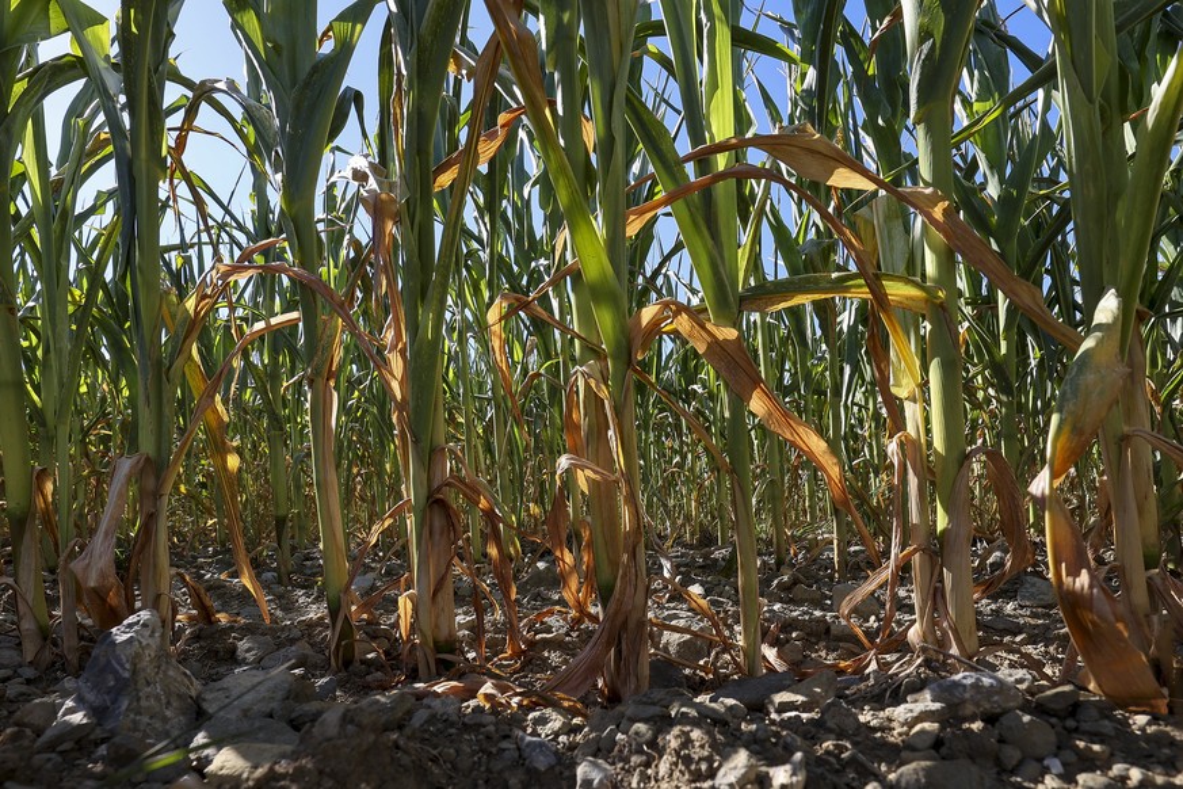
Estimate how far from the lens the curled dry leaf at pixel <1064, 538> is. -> I'd say 71.7 cm.
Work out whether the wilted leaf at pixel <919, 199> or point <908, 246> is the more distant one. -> Point <908, 246>, it's more distant.
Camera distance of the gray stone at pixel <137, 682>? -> It's roughly 80.4 cm from the lens.
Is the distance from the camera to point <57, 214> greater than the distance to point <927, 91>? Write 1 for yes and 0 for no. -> 1
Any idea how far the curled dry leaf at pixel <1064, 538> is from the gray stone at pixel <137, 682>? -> Approximately 65.3 cm.
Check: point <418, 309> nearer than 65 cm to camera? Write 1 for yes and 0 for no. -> 0
